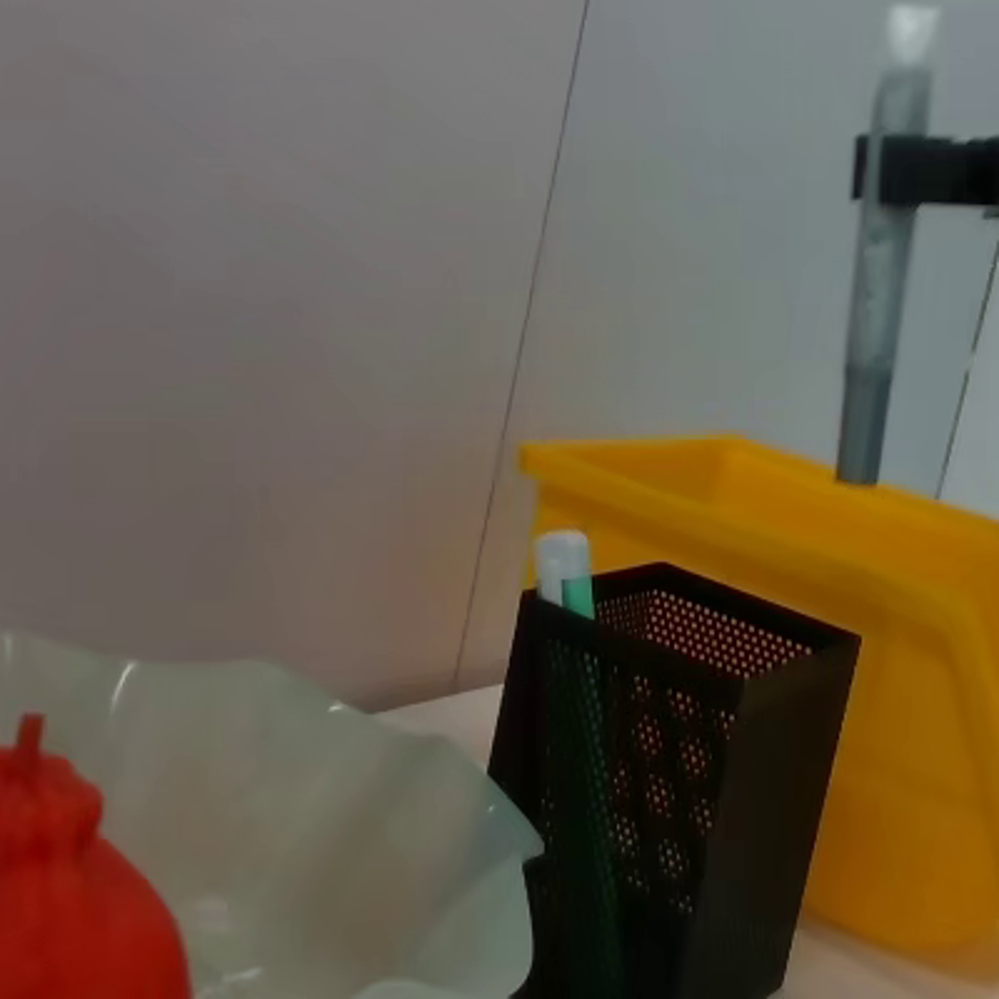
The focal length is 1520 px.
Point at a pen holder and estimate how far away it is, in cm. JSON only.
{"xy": [670, 723], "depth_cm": 38.8}
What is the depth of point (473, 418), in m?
0.604
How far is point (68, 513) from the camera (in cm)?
47.0
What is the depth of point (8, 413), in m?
0.446
